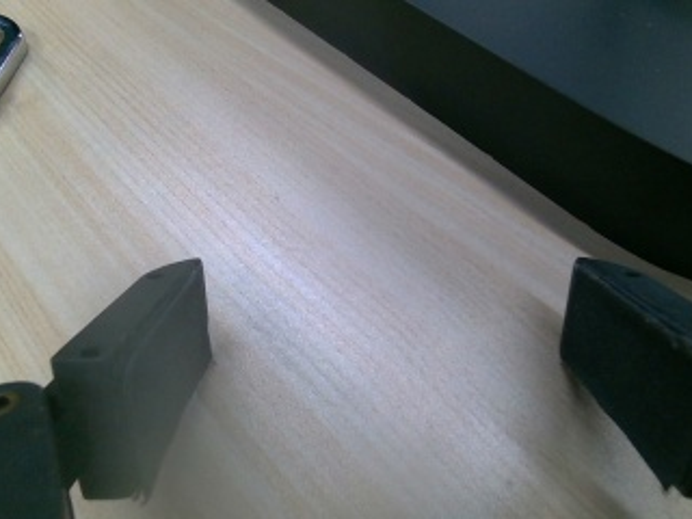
How far away does pixel [656, 29] sit from the point where this was shot (cm)?
15.3 cm
Camera distance of pixel [104, 241] (cm)?
11.7 cm
If you stretched a string from pixel [569, 165] straight to pixel [491, 321], how long would it be (cm)?
4.1 cm
what is distance of pixel [325, 444] to the camera
I need it in cm.
9.4 cm
How far is pixel [427, 344] from me, looking through this camera (cm)?
10.4 cm
